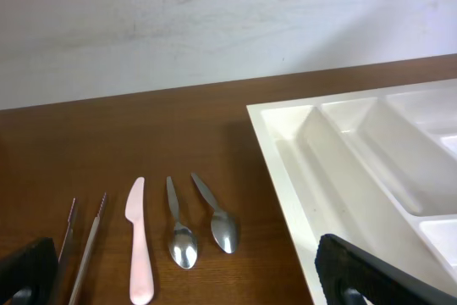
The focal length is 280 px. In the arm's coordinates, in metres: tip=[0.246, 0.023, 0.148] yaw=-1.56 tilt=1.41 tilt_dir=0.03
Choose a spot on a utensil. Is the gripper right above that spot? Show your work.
Utensil: pixel (222, 223)
Spot straight below the gripper: below the image
Error right in the image ≈ 0.016 m
Error up in the image ≈ 0.130 m
Image right, in the arm's axes = (cos(yaw), sin(yaw)) = (cos(-1.56), sin(-1.56)) = (0.011, -1.000)
Image up, in the arm's axes = (-sin(yaw), cos(yaw)) = (1.000, 0.011)
Move = error right × image right + error up × image up = 0.016 × (0.011, -1.000) + 0.130 × (1.000, 0.011) = (0.130, -0.015) m
Target = tip + move = (0.246, 0.023) + (0.130, -0.015) = (0.376, 0.008) m
Length of the move = √(0.130² + (-0.015)²) = 0.131 m
Lined up (within 0.02 m)? 0.131 ≥ 0.02, so no
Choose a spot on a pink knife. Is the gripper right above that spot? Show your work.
Pink knife: pixel (141, 282)
Spot straight below the gripper: below the image
Error right in the image ≈ -0.064 m
Error up in the image ≈ 0.077 m
Image right, in the arm's axes = (cos(yaw), sin(yaw)) = (cos(-1.56), sin(-1.56)) = (0.011, -1.000)
Image up, in the arm's axes = (-sin(yaw), cos(yaw)) = (1.000, 0.011)
Move = error right × image right + error up × image up = -0.064 × (0.011, -1.000) + 0.077 × (1.000, 0.011) = (0.076, 0.065) m
Target = tip + move = (0.246, 0.023) + (0.076, 0.065) = (0.322, 0.088) m
Length of the move = √(0.076² + 0.065²) = 0.100 m
Lined up (within 0.02 m)? 0.100 ≥ 0.02, so no
